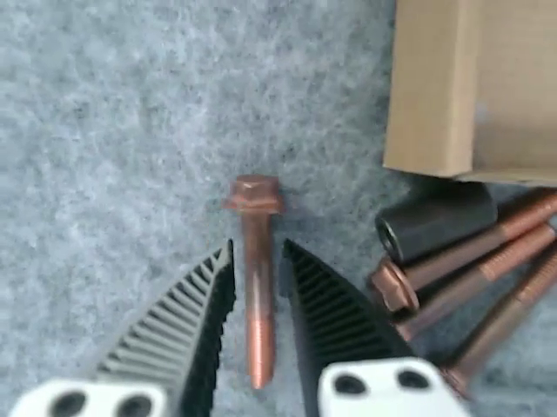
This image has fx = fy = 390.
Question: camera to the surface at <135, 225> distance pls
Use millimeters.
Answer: 137 mm

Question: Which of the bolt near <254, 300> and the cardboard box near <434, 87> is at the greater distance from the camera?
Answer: the bolt

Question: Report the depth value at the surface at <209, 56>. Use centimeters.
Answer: 13.0 cm

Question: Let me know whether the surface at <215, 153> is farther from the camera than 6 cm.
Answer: yes

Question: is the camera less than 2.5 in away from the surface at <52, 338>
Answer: no

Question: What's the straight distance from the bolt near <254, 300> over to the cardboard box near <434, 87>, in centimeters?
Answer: 8.4 cm

